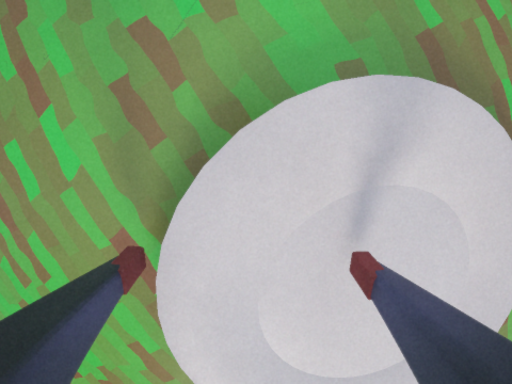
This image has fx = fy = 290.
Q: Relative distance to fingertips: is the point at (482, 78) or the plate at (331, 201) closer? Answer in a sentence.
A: Pretty sure it's the plate.
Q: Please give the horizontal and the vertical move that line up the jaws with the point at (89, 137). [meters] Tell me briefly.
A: 0.064 m left and 0.046 m up, then it's aligned.
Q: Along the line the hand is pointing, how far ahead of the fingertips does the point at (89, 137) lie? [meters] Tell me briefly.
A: About 0.011 m.
